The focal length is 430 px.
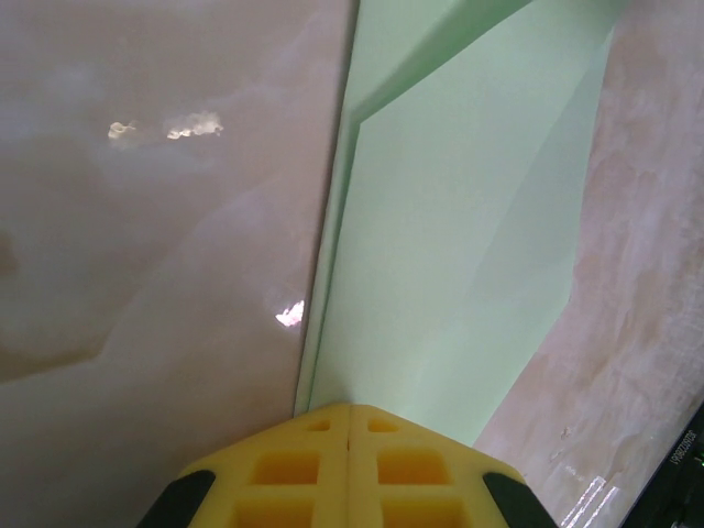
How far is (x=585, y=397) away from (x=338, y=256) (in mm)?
161

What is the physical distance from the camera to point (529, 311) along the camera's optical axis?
0.439ft

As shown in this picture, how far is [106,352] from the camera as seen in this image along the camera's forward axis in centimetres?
6.0

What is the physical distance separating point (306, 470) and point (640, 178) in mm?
168

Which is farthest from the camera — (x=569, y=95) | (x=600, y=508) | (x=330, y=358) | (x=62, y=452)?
(x=600, y=508)

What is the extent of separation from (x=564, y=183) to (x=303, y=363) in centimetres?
9.7

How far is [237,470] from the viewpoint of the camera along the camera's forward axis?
6.5 centimetres

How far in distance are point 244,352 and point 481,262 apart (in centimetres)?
6.5

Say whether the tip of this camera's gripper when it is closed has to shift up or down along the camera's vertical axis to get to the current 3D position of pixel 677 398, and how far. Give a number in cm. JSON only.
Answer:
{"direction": "down", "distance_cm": 6.0}

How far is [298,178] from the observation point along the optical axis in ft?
0.239

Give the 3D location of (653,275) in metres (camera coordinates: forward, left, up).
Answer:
(0.206, -0.149, -0.004)

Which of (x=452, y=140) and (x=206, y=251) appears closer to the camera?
(x=206, y=251)

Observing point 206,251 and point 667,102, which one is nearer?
point 206,251

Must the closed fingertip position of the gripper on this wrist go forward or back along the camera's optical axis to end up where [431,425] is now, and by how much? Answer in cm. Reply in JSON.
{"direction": "forward", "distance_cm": 2.0}

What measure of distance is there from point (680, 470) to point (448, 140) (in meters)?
0.366

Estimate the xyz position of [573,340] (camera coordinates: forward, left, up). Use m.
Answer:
(0.163, -0.087, -0.028)

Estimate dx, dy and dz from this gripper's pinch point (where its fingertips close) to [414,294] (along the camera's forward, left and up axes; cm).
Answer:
(0.3, -1.5, 2.8)

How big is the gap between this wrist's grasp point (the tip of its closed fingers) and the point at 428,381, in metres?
0.025

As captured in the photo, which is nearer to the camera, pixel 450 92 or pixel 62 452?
pixel 62 452

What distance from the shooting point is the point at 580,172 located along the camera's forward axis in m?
0.134

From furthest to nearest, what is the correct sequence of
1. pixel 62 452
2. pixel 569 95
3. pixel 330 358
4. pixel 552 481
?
pixel 552 481 → pixel 569 95 → pixel 330 358 → pixel 62 452

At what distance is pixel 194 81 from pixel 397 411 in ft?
0.269

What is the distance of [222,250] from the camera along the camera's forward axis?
0.067 metres

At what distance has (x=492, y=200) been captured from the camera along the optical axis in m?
0.107

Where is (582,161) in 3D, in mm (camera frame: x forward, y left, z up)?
(133, -74, 33)

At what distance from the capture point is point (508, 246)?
117mm

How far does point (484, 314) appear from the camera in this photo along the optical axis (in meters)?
0.117
